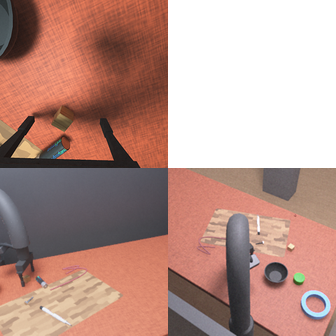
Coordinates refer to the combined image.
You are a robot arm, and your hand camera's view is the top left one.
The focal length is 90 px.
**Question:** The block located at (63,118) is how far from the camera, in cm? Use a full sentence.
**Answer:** Looking through the camera, the block located at (63,118) is about 11.7 centimeters away.

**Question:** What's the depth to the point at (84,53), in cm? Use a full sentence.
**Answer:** Along the camera's viewing axis, the point at (84,53) is 11.9 centimeters out.

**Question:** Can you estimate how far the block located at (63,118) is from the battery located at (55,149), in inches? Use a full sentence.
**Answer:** The Euclidean distance from the battery located at (55,149) to the block located at (63,118) measures 2.3 inches.

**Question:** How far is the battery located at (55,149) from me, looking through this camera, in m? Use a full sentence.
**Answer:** The estimated depth of the battery located at (55,149) from the camera is 0.134 meters.

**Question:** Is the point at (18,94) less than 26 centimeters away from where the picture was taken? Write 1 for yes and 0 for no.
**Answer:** 1

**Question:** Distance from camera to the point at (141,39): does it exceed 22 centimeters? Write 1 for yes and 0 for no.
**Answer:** 0

